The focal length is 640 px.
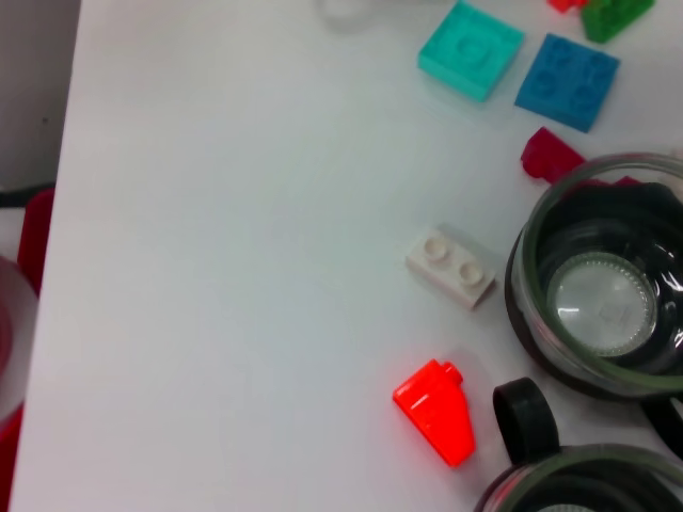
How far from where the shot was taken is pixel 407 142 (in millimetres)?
264

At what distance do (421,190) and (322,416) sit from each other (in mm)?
95

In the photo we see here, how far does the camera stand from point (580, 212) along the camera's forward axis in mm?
225

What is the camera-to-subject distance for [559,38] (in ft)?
0.864

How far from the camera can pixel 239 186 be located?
0.854 feet

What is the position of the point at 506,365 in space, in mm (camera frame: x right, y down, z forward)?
(56, 38, 231)

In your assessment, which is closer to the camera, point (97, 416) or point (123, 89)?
point (97, 416)

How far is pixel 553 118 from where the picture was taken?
263 mm

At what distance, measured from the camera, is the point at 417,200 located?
0.835ft

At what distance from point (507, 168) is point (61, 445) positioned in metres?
0.195

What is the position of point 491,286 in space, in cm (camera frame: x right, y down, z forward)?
(5.3, 1.0, 24.1)

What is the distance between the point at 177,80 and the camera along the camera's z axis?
27.9 cm

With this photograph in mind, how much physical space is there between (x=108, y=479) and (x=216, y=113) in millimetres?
148

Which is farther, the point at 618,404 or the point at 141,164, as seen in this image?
the point at 141,164

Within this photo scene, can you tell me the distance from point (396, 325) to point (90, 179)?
13.8 cm

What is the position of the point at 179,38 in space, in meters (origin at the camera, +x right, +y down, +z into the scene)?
(-0.074, -0.098, 0.287)

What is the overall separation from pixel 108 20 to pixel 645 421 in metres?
0.274

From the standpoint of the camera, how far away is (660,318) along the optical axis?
22.8 centimetres

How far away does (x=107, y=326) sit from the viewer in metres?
0.243

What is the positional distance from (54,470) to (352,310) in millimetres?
117
